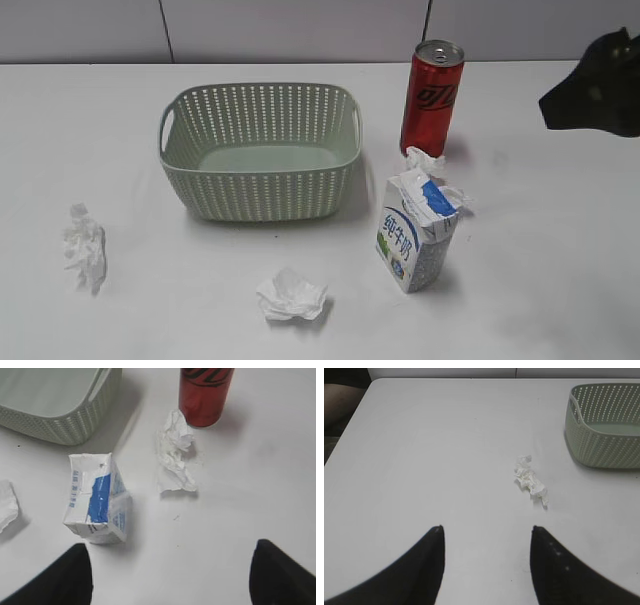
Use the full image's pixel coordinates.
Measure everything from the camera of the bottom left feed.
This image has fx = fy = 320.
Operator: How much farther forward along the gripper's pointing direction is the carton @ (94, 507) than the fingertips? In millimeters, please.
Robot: 142 millimeters
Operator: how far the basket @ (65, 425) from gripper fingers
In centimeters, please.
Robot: 24.7 centimeters
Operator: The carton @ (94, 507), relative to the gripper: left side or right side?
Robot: left
